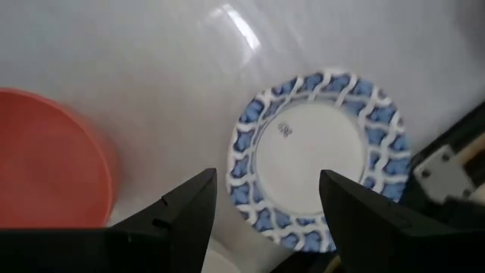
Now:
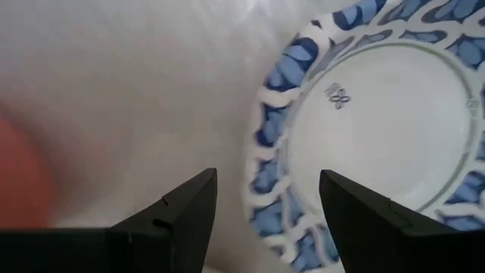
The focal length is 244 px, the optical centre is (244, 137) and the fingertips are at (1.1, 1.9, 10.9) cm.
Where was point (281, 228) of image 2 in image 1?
[247, 200]
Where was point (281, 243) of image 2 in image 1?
[247, 210]
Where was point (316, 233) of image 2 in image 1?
[271, 211]
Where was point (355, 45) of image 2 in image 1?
[288, 103]
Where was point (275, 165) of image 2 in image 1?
[245, 165]
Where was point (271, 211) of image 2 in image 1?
[241, 189]
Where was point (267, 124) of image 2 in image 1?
[239, 140]
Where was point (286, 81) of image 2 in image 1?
[248, 118]
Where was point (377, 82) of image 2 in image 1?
[307, 123]
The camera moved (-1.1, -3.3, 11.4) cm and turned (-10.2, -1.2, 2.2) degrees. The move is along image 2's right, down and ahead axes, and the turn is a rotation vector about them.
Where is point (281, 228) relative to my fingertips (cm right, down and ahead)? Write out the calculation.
In image 1: (247, 200)
Lens distortion: small
Without the rotation = (247, 200) rotated by (10.2, 1.2, -2.2) degrees = (253, 155)
Shift in y = 155 − 228 = -73 px
Pixels from centre = 155 − 137 = 18 px
Depth = (focal length × move down − pixels from centre × move ahead) / shift = (244 × (-3.3) − 18 × 11.4) / (-73) = (-805.2 − 205.2) / (-73) = -1010.4 / (-73) = 13.8 cm
Right of the camera = (x − centre x) × depth / focal length = (281 − 244) × 13.8 / 244 = 2.1 cm
Down from the camera = (y − centre y) × depth / focal length = (228 − 137) × 13.8 / 244 = 5.1 cm
From the fingertips = (right, down, depth) − fingertips = (2.1, 5.1, 13.8) − (1.1, 1.9, 10.9) = (1.0, 3.2, 2.9) cm
Between the fingers? no
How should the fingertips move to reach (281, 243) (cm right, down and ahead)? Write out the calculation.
In image 1: (247, 210)
Lens distortion: small
Without the rotation = (247, 210) rotated by (10.2, 1.2, -2.2) degrees = (254, 164)
Shift in y = 164 − 243 = -79 px
Pixels from centre = 164 − 137 = 27 px
Depth = (focal length × move down − pixels from centre × move ahead) / shift = (244 × (-3.3) − 27 × 11.4) / (-79) = (-805.2 − 307.8) / (-79) = -1113 / (-79) = 14.1 cm
Right of the camera = (x − centre x) × depth / focal length = (281 − 244) × 14.1 / 244 = 2.1 cm
Down from the camera = (y − centre y) × depth / focal length = (243 − 137) × 14.1 / 244 = 6.1 cm
From the fingertips = (right, down, depth) − fingertips = (2.1, 6.1, 14.1) − (1.1, 1.9, 10.9) = (1.0, 4.2, 3.2) cm
Between the fingers? no
